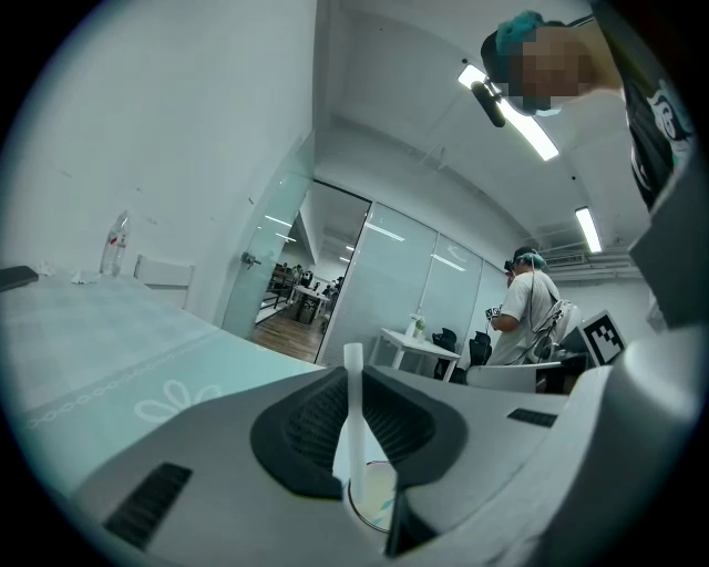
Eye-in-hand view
[request] Nearer to camera: the straw located at (352, 382), or the point at (404, 341)?
[reply] The straw located at (352, 382)
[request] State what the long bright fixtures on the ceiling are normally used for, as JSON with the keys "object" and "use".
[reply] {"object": "ceiling lights", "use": "lighting up a room"}
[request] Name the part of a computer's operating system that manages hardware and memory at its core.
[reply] The kernel
[request] How far does the point at (439, 259) lie from the point of view of this shot?
[reply] 230cm
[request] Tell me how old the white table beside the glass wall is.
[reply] The photo can't show how old that table is, so I can't tell.
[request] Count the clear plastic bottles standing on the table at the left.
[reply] There is one clear plastic bottle on that table.
